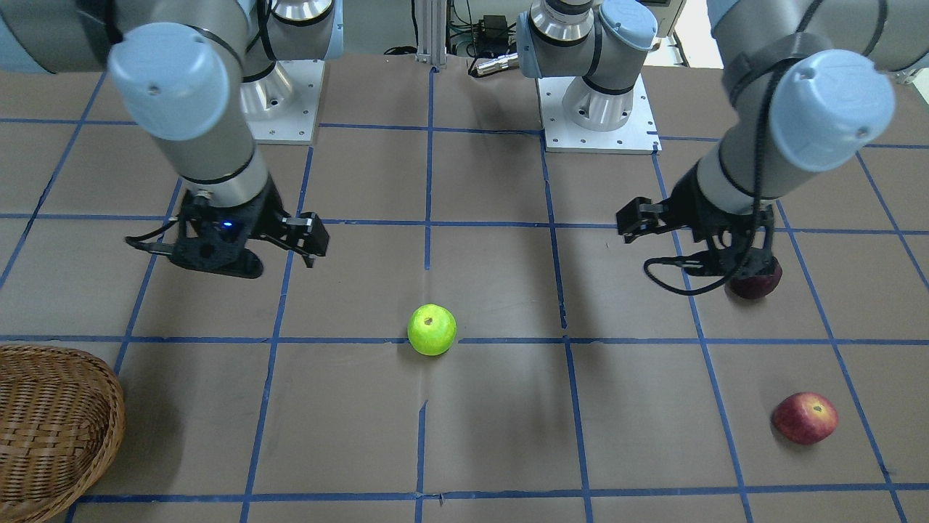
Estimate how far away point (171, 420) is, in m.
0.771
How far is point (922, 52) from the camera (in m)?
0.429
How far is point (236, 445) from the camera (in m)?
0.756
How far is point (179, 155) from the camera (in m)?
0.415
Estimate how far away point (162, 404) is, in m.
0.778
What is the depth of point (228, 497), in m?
0.719
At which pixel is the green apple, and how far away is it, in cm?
(432, 329), 79.1 cm
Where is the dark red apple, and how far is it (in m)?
(742, 287), 0.888 m
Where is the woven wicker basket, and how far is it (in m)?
(62, 411), 0.750 m
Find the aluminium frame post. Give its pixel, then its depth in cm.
(431, 14), 108.8 cm
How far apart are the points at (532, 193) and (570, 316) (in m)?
0.274
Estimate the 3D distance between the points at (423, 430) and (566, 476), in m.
0.226
